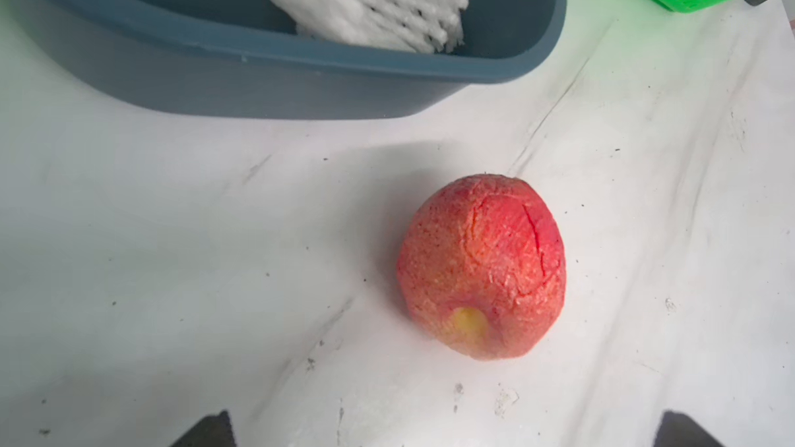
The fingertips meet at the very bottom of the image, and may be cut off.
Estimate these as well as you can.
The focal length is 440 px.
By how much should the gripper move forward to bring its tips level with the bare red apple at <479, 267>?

The bare red apple at <479, 267> is 0.035 m ahead.

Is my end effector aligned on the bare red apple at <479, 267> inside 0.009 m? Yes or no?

no

